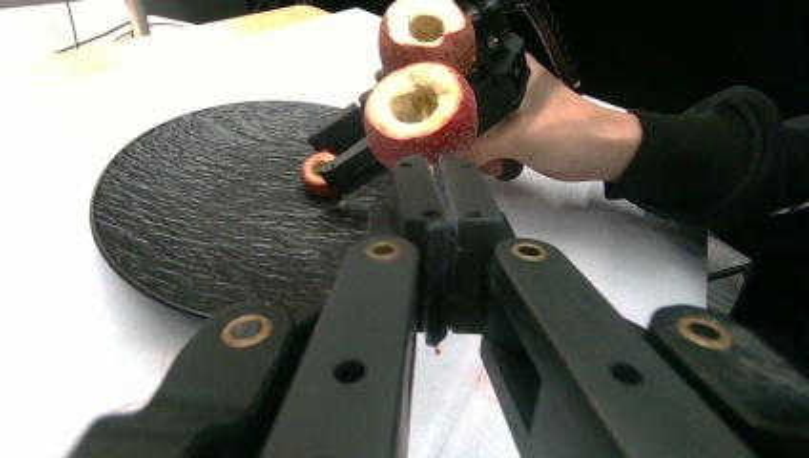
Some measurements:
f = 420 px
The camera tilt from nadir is 49°.
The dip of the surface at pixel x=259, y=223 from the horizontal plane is 3°.
